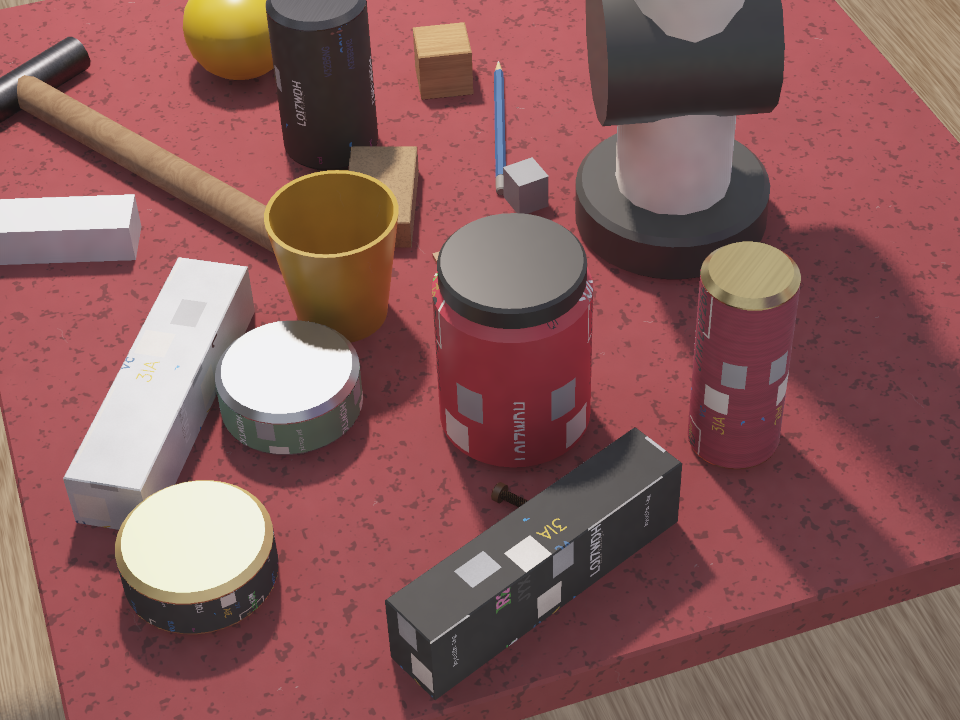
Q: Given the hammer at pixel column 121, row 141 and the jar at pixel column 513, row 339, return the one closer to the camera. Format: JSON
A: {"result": "jar"}
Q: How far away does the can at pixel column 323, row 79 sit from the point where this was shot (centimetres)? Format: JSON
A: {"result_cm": 116.5}
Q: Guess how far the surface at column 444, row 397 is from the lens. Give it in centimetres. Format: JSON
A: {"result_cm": 101.4}
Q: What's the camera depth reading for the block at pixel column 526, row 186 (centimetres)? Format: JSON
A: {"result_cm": 116.9}
